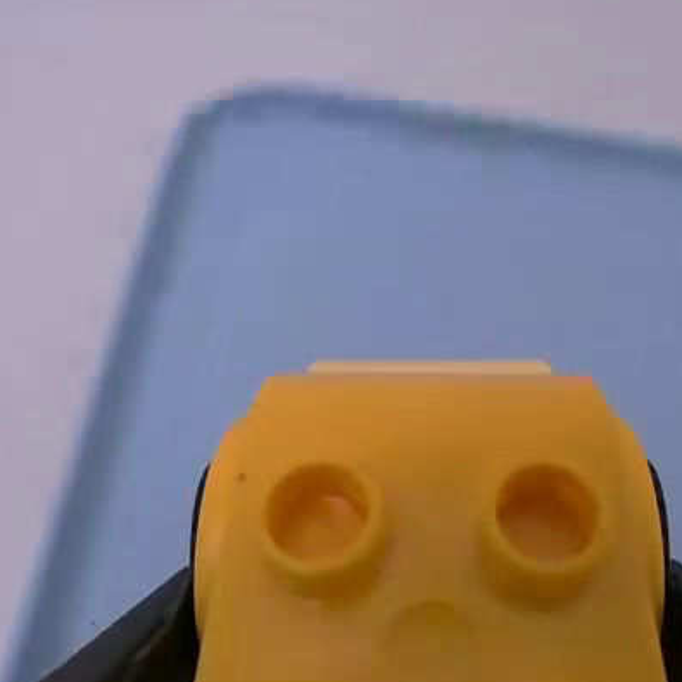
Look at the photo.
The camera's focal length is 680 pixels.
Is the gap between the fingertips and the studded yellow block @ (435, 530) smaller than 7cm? yes
